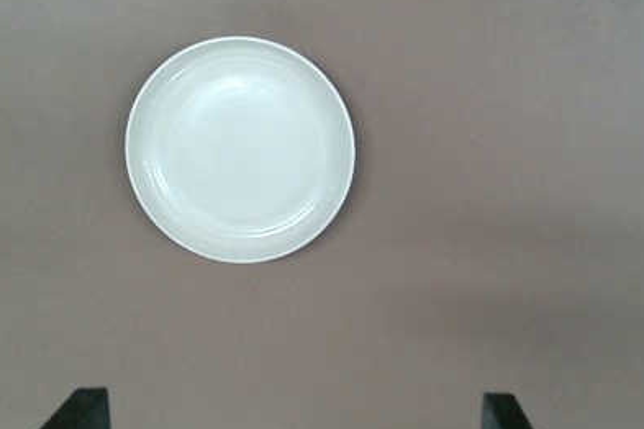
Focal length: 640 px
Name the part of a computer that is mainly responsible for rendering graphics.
The graphics card (GPU)
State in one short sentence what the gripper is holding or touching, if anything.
The gripper isn't holding anything.
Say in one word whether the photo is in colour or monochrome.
Colour
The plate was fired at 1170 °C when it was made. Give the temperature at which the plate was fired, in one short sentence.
The plate was fired at 1170 °C.
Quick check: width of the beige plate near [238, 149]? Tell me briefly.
About 20.0 centimeters across.
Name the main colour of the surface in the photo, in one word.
Brown
